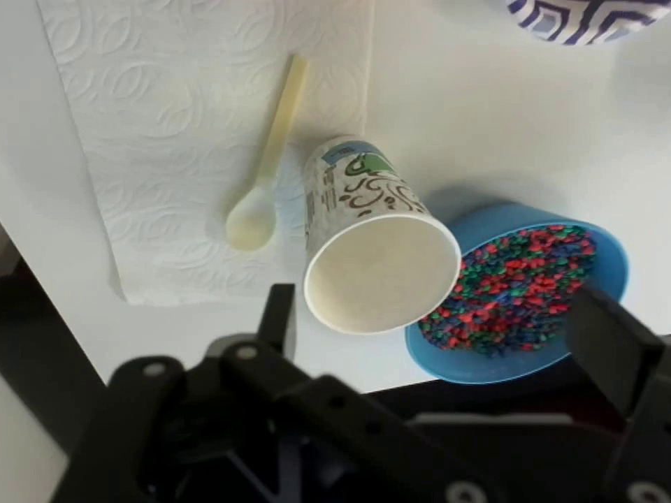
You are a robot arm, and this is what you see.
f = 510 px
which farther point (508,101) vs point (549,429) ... point (508,101)
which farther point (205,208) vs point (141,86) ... point (205,208)
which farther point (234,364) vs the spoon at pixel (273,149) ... the spoon at pixel (273,149)
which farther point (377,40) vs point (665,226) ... point (665,226)
